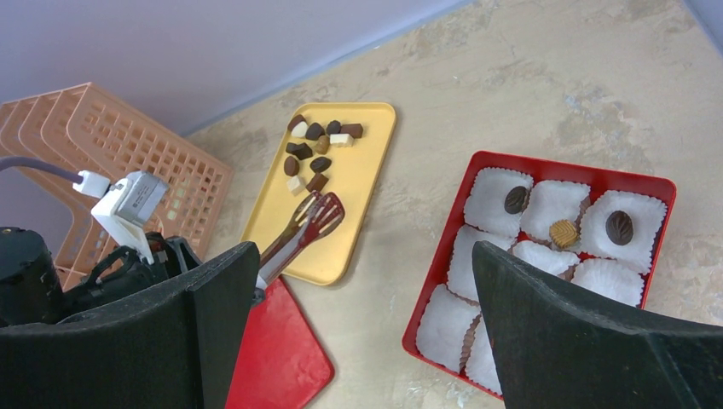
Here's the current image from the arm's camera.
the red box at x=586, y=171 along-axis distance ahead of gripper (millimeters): 201
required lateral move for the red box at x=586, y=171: right
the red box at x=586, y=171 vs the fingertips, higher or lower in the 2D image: higher
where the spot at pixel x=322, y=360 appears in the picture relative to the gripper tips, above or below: below
